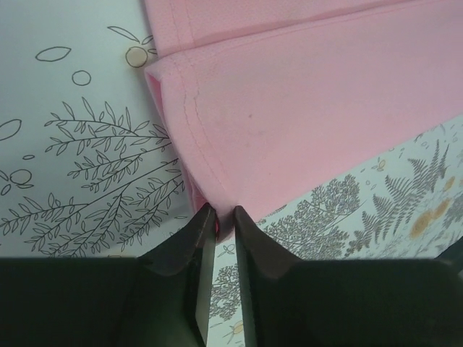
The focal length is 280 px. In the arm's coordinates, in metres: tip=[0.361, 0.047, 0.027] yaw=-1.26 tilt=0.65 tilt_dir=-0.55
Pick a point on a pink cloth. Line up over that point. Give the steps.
Pink cloth: at (278, 94)
Spot straight below the gripper: (223, 210)
Gap right in the picture ≈ 0.040 m
Gap up in the picture ≈ 0.055 m
Picture right, in the arm's axes = (cos(yaw), sin(yaw)) = (cos(-1.26), sin(-1.26)) = (0.306, -0.952)
Picture up, in the arm's axes = (-sin(yaw), cos(yaw)) = (0.952, 0.306)
Move = gap right × picture right + gap up × picture up = 0.040 × (0.306, -0.952) + 0.055 × (0.952, 0.306) = (0.065, -0.021) m
New position = tip + move = (0.361, 0.047) + (0.065, -0.021) = (0.426, 0.026) m
Distance to move = √(0.065² + (-0.021)²) = 0.068 m
Lined up before the move (within 0.02 m)? 0.068 ≥ 0.02, so no
